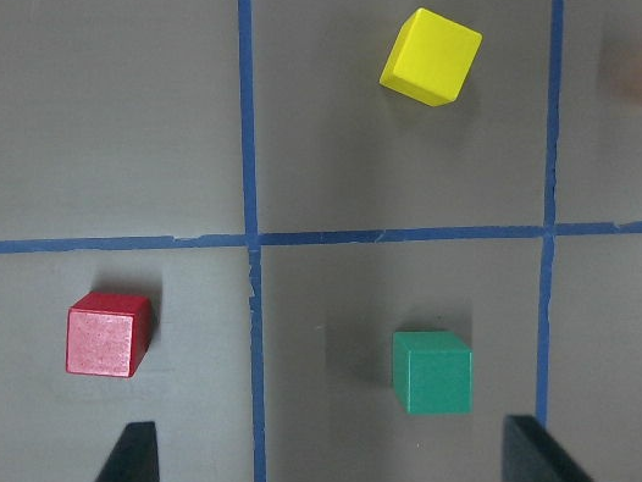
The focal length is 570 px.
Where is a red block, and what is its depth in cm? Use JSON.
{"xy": [109, 326], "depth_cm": 40.4}
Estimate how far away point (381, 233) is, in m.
0.456
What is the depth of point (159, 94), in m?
0.436
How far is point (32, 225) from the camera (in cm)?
44.3
